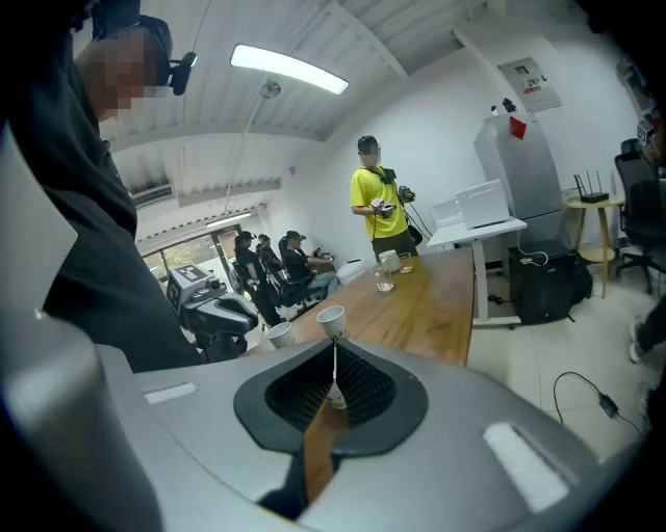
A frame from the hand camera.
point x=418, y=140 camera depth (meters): 1.51
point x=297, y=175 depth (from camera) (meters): 3.20
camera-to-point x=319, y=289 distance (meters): 2.19
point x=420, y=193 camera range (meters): 1.77
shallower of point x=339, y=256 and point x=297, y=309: point x=297, y=309
